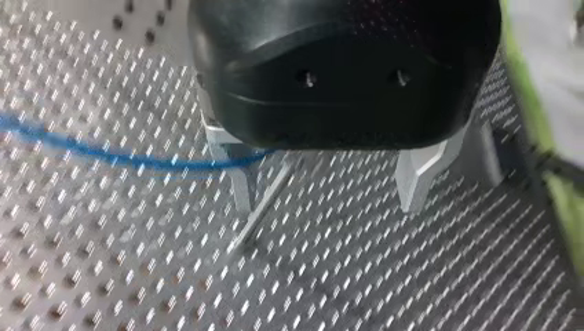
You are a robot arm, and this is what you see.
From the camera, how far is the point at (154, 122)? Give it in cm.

The point at (154, 122) lies at roughly 35 cm from the camera.

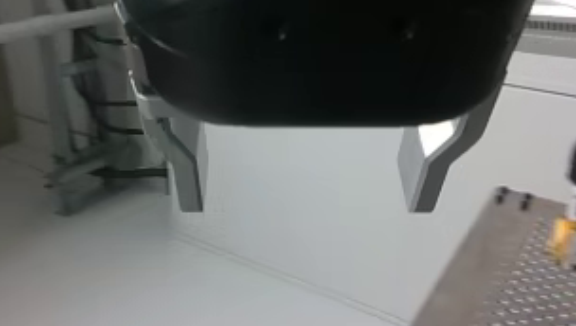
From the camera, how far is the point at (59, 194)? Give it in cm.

The point at (59, 194) lies at roughly 197 cm from the camera.

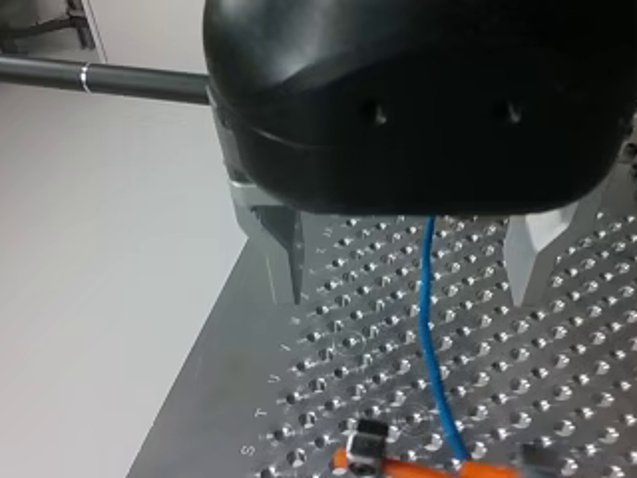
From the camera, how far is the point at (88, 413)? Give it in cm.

The point at (88, 413) lies at roughly 110 cm from the camera.

